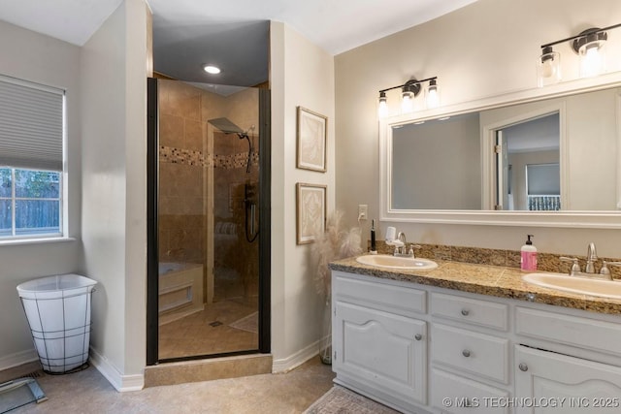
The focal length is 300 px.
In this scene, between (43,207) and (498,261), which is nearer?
(498,261)

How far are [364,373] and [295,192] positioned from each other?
1.31 metres

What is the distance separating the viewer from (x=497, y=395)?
4.61 feet

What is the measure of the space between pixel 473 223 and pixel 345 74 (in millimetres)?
1629

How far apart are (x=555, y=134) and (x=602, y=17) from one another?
0.63 m

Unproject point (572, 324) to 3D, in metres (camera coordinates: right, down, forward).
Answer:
(1.09, 0.49, 1.24)

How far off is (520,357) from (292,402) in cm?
128

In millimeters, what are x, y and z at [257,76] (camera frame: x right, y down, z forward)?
(-574, -1421, 3229)

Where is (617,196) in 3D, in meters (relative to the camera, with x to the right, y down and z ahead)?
(1.60, -0.06, 1.55)

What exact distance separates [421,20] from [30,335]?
3842 millimetres

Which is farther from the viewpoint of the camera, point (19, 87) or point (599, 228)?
point (19, 87)

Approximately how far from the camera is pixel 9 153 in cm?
226

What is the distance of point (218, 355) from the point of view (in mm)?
2135

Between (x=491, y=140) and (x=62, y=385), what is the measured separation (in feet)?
10.8

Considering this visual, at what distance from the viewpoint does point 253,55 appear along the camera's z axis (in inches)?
110

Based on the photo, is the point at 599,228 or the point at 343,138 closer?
the point at 599,228

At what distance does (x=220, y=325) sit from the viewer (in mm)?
2361

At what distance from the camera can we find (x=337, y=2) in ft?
6.59

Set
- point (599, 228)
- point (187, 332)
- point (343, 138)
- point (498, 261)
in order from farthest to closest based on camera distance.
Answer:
point (343, 138), point (187, 332), point (498, 261), point (599, 228)

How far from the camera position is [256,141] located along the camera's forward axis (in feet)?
7.39

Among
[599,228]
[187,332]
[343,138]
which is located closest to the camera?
[599,228]

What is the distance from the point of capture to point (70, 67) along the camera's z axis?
99.5 inches

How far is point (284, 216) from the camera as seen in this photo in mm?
2199
